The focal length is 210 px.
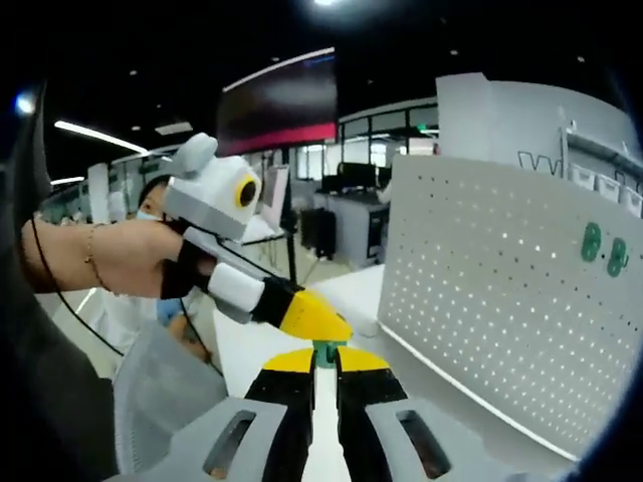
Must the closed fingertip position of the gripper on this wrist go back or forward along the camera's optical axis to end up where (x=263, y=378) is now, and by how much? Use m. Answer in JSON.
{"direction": "back", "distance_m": 0.058}

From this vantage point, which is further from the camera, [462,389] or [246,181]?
[462,389]

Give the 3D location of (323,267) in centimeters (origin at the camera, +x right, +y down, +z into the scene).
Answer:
(-3.2, 23.1, 259.9)

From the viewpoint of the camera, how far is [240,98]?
64.6 centimetres

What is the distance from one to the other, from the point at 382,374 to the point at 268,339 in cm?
40.2

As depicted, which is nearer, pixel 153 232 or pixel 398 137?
pixel 153 232

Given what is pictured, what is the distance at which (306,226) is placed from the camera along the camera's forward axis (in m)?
2.824

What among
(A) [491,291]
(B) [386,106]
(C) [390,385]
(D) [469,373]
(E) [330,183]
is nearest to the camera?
(C) [390,385]

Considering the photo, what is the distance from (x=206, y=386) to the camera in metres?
0.262

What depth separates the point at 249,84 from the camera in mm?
608

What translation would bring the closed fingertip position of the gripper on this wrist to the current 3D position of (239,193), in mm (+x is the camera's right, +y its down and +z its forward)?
(-78, -99, 25)

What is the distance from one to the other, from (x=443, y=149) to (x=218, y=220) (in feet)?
9.652

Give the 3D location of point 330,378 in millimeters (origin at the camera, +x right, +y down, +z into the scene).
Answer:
(8, 233, 333)

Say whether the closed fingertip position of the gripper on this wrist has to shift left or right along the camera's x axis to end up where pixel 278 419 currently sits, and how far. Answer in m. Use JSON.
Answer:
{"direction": "left", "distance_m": 0.025}

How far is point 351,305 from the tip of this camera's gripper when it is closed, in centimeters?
43.3

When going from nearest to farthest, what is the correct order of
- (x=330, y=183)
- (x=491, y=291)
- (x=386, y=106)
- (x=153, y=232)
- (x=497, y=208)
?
1. (x=153, y=232)
2. (x=497, y=208)
3. (x=491, y=291)
4. (x=330, y=183)
5. (x=386, y=106)

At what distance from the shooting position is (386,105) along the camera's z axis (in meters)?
3.475

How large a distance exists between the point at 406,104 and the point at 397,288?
410.2 cm

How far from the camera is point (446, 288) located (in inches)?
11.79

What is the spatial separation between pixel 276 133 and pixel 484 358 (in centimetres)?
80.9

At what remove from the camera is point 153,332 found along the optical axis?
0.709ft

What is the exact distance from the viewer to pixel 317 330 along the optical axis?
12.8 cm

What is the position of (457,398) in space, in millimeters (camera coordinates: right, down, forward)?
(235, 267, 254)

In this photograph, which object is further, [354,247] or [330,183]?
[330,183]

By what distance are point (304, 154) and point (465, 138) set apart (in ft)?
14.137

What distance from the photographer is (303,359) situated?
89 millimetres

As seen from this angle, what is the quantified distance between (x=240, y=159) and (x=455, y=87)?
10.254 ft
